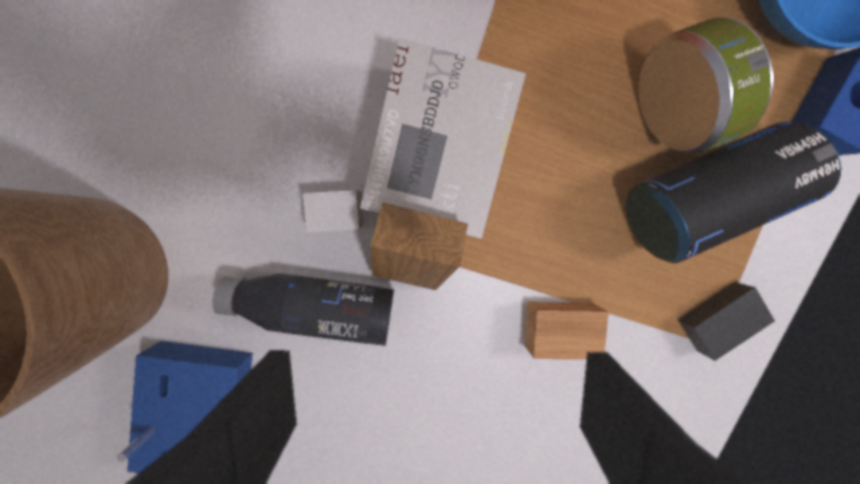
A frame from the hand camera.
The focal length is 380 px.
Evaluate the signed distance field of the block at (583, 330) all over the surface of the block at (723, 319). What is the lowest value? Approximately 7.8cm.
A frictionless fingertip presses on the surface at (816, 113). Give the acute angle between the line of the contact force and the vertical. Approximately 90°.
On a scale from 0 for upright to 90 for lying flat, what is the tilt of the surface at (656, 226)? Approximately 0°.
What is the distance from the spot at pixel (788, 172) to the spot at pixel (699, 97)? Approximately 8.2cm.
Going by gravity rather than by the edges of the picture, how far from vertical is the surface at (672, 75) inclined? Approximately 0°.
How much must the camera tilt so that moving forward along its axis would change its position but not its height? Approximately 82°.
